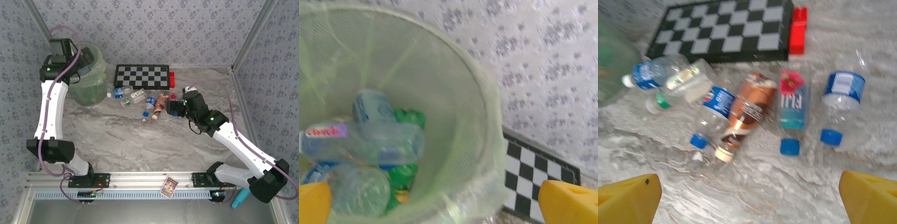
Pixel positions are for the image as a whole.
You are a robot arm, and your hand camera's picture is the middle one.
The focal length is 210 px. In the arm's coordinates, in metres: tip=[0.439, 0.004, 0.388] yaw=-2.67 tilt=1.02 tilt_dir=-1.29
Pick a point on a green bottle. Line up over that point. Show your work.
Green bottle: pixel (408, 118)
Where the gripper would land: (398, 215)
Error right in the image: about 0.025 m
Error up in the image: about 0.168 m
Image right, in the arm's axes = (cos(yaw), sin(yaw)) = (cos(-2.67), sin(-2.67)) = (-0.891, -0.454)
Image up, in the arm's axes = (-sin(yaw), cos(yaw)) = (0.454, -0.891)
Move = error right * image right + error up * image up = 0.025 * (-0.891, -0.454) + 0.168 * (0.454, -0.891) = (0.054, -0.161) m
New position = tip + move = (0.439, 0.004) + (0.054, -0.161) = (0.493, -0.157) m
Distance to move = sqrt(0.054^2 + (-0.161)^2) = 0.170 m
Lined up before the move (within 0.02 m)? 0.170 >= 0.02, so no
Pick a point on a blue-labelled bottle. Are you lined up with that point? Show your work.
Blue-labelled bottle: pixel (373, 108)
Where the gripper would land: (398, 215)
Error right in the image: about -0.037 m
Error up in the image: about 0.164 m
Image right, in the arm's axes = (cos(yaw), sin(yaw)) = (cos(-2.67), sin(-2.67)) = (-0.891, -0.454)
Image up, in the arm's axes = (-sin(yaw), cos(yaw)) = (0.454, -0.891)
Move = error right * image right + error up * image up = -0.037 * (-0.891, -0.454) + 0.164 * (0.454, -0.891) = (0.107, -0.129) m
New position = tip + move = (0.439, 0.004) + (0.107, -0.129) = (0.546, -0.125) m
Distance to move = sqrt(0.107^2 + (-0.129)^2) = 0.168 m
Lined up (within 0.02 m)? 0.168 >= 0.02, so no
